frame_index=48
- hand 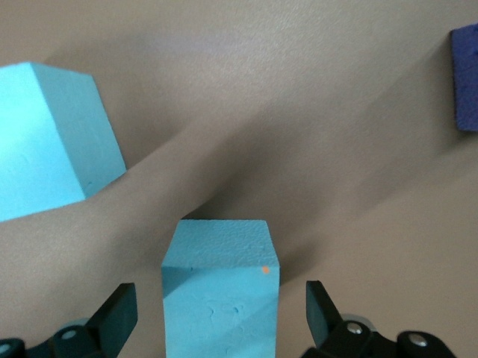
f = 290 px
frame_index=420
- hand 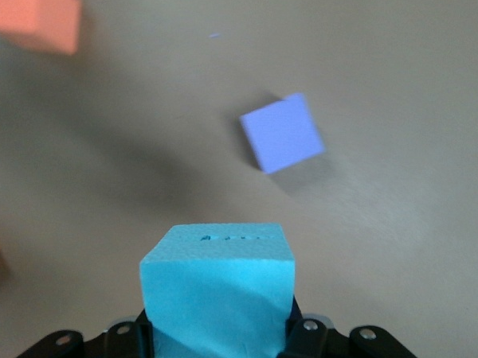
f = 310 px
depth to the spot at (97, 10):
0.35m
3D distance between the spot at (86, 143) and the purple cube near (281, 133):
0.23m
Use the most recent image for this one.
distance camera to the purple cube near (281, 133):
0.29m
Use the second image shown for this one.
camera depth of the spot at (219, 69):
0.35m
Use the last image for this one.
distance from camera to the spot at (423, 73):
0.33m
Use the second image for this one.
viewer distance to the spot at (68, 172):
0.36m
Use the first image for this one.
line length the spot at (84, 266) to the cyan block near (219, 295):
0.12m
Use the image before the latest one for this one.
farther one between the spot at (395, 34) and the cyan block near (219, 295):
the spot at (395, 34)
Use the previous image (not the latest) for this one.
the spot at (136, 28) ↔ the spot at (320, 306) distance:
0.18m
